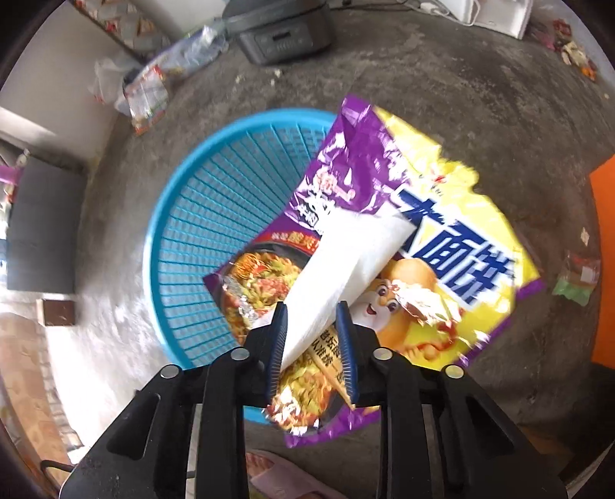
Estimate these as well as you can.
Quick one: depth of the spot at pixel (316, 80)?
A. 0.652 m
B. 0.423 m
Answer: B
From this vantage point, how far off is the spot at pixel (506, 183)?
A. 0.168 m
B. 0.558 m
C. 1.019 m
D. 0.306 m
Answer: D
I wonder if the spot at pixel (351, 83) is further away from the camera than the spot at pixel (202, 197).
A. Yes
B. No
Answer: A
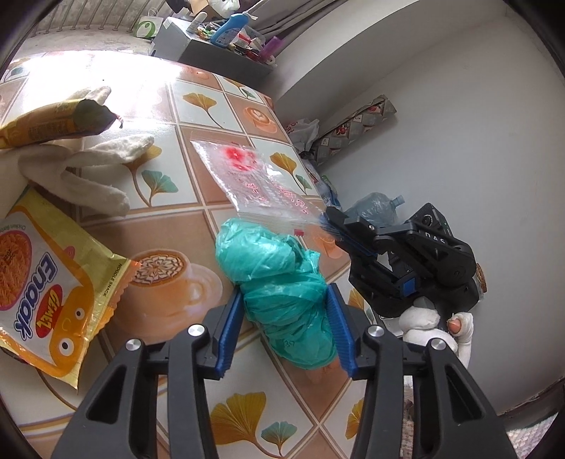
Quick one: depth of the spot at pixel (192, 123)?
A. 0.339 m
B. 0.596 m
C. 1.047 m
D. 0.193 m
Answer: D
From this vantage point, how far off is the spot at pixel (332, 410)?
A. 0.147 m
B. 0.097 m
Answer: A
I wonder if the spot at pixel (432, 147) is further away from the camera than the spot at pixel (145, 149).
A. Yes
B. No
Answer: A
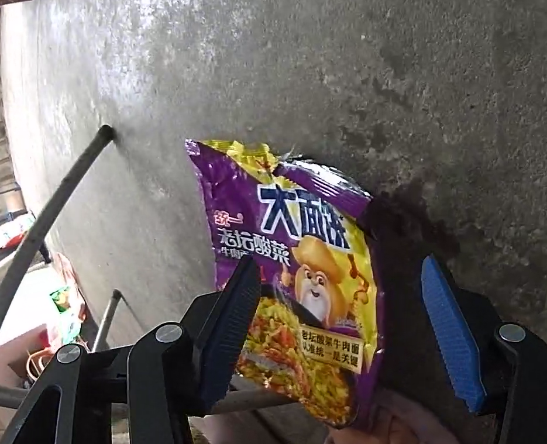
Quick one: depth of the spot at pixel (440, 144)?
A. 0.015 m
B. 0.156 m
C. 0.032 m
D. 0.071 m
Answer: B
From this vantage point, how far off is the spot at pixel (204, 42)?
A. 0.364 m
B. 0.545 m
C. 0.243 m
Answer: C
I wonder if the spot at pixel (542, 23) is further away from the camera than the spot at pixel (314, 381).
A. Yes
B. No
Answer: B
